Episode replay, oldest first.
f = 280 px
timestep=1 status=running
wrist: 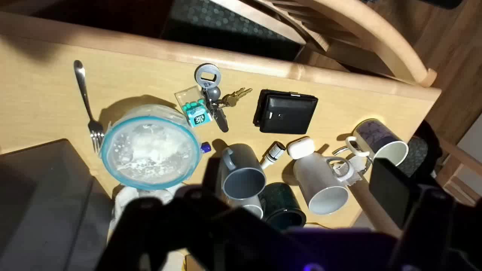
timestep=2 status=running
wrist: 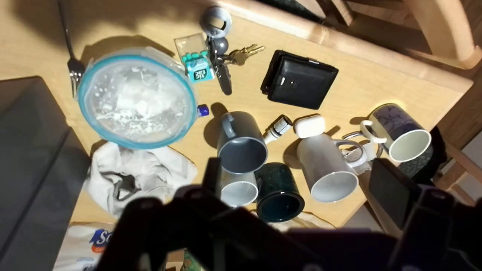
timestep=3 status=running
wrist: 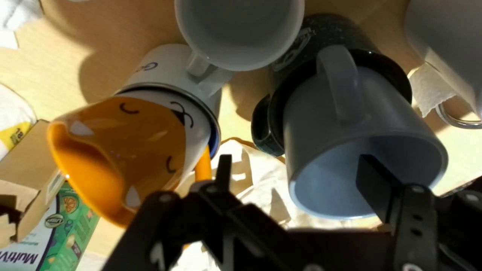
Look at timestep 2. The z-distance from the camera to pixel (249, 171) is 0.511 metres.
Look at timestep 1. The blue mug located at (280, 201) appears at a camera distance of 0.646 metres.
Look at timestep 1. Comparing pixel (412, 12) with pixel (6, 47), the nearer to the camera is pixel (6, 47).
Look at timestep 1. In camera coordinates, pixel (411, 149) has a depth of 1.232 metres.
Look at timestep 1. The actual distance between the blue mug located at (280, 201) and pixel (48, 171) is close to 0.457 metres.
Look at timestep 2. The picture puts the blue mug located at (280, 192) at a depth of 0.562 metres.
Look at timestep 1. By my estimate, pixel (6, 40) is 0.402 metres from the camera.
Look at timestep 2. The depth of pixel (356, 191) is 0.738 metres.
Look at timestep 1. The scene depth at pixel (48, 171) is 0.426 metres.
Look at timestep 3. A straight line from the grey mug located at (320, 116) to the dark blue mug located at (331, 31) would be 0.083 metres long.
